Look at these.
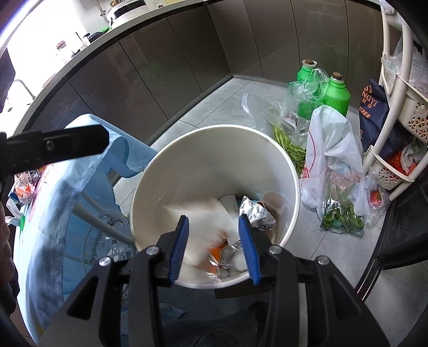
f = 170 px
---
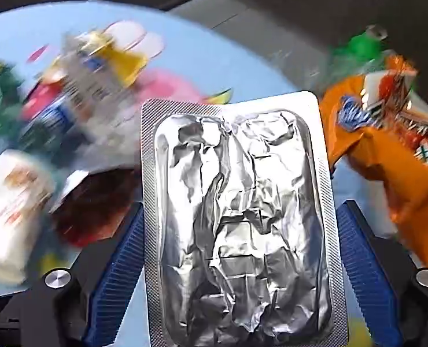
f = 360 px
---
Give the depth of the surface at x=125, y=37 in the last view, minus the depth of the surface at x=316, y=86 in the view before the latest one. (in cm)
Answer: -7.1
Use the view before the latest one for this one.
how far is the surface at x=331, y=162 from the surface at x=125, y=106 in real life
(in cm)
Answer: 106.6
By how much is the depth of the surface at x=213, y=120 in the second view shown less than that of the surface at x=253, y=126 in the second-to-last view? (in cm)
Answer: 72.5
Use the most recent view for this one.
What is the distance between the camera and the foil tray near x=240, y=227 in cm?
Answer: 11.5
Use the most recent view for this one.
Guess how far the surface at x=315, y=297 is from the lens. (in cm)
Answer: 10.9
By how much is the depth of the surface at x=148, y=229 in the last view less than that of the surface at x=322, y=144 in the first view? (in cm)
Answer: 36.2
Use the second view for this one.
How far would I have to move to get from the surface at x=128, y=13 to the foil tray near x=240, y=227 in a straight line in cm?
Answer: 38.5
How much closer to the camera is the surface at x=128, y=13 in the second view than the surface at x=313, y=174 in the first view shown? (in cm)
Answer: 10.1
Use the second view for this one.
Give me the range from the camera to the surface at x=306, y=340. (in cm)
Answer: 10.7
